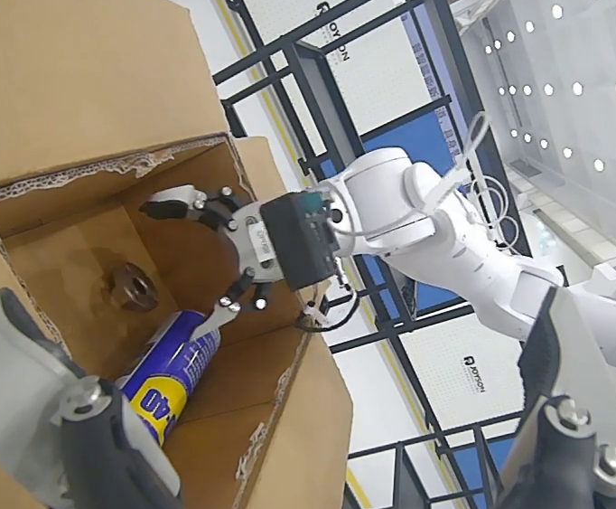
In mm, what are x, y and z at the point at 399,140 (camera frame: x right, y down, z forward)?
(650, -807, 3064)

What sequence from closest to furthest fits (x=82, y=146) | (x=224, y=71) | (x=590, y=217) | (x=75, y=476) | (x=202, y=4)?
(x=75, y=476)
(x=82, y=146)
(x=224, y=71)
(x=202, y=4)
(x=590, y=217)

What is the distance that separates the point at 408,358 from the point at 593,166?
13.771ft

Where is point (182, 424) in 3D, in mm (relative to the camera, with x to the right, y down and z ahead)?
(-112, 151, 384)

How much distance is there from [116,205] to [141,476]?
0.462 metres

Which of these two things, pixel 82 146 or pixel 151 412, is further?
pixel 151 412

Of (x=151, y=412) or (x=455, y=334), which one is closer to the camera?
(x=151, y=412)

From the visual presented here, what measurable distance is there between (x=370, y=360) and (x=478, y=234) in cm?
281.0

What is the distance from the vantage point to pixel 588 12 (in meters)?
4.689

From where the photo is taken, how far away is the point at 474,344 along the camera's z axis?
319.2 cm

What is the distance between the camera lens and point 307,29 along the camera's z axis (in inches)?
37.85

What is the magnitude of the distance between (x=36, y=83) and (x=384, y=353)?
3.339m

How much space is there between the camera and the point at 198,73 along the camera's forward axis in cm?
41.1

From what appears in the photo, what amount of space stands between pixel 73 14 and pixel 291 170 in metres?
2.981

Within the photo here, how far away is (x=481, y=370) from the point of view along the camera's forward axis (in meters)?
3.248

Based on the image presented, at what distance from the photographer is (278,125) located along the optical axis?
315.9 centimetres

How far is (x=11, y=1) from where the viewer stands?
22.2cm

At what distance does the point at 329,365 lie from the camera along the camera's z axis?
49.3cm

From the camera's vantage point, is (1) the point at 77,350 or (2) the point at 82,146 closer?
(2) the point at 82,146

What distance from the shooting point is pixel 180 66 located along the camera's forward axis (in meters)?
0.381

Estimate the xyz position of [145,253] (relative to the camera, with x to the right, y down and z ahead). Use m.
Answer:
(-0.186, -0.001, 0.509)

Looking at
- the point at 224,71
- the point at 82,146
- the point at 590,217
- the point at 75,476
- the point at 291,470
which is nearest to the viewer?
the point at 75,476

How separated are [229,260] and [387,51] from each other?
279.0 centimetres
